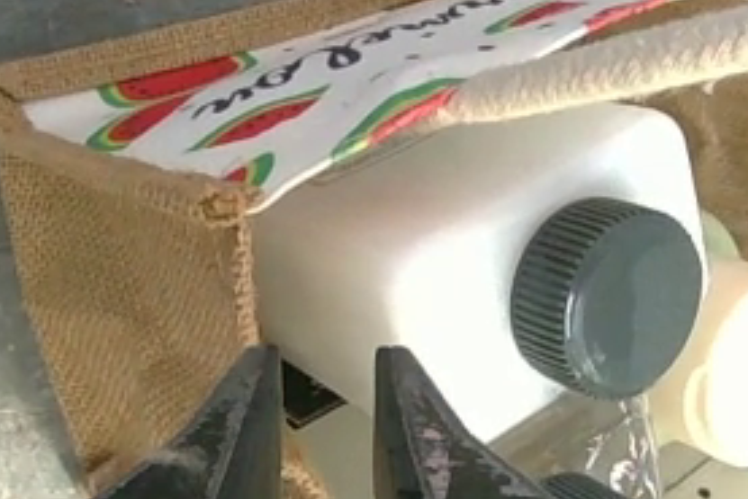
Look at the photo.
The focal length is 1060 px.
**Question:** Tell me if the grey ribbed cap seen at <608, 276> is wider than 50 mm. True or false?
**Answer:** False

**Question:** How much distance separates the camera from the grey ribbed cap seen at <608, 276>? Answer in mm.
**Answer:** 179

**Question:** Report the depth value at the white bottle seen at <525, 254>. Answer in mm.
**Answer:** 186

